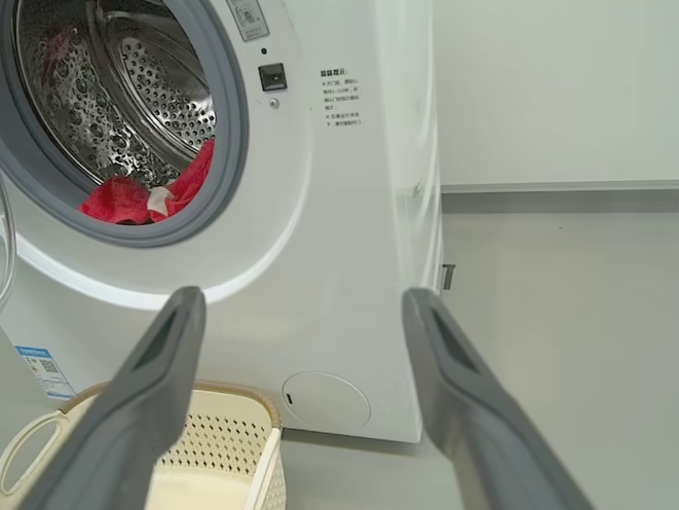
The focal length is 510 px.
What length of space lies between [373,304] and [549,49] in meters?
0.638

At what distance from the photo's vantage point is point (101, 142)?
640 mm

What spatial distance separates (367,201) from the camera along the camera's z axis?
450 millimetres

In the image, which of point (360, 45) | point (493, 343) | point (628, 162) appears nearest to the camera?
point (360, 45)

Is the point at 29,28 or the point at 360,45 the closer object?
the point at 360,45

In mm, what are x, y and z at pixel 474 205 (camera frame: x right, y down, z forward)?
(301, -113, 1198)

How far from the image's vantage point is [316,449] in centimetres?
64.9

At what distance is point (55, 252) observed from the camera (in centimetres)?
59.1

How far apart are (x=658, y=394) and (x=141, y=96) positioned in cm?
81.1

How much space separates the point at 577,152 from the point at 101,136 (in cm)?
82.7

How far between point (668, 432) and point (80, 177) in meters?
0.770

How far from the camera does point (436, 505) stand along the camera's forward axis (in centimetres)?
56.4

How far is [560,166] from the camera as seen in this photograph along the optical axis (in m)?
1.009

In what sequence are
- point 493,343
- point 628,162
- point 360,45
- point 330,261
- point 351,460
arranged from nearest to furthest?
point 360,45
point 330,261
point 351,460
point 493,343
point 628,162

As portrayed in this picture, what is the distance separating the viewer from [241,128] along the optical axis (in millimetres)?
460

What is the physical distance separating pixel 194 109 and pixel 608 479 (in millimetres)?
712

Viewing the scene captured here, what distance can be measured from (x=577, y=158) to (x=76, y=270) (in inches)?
34.96

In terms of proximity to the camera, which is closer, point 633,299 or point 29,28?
point 29,28

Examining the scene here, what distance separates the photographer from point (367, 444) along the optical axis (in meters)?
0.647

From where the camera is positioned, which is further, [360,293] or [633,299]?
[633,299]

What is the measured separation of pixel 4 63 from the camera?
0.525 m

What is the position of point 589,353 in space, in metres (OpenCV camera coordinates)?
(0.355, 0.142, 0.751)

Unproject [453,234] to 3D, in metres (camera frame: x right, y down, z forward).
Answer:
(0.234, -0.042, 1.094)
